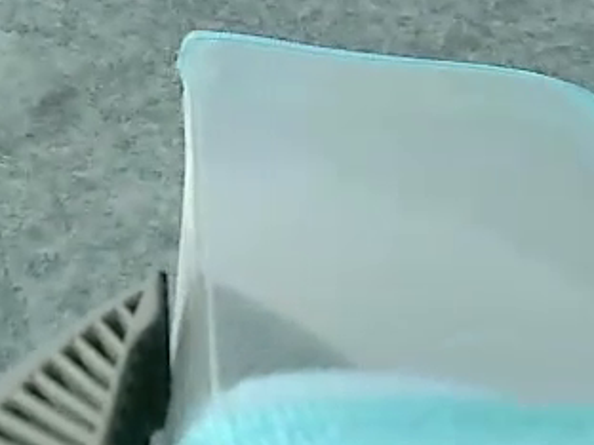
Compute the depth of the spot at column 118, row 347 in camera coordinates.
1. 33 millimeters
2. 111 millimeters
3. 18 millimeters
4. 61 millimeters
2

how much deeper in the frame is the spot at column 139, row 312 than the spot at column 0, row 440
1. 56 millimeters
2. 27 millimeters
2

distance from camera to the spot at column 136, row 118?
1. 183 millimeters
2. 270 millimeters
2

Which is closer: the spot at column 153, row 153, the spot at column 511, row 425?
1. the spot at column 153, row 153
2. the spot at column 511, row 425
2

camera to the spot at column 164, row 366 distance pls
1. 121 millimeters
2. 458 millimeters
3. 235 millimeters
1

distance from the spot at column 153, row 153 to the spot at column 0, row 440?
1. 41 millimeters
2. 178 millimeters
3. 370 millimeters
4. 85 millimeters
2

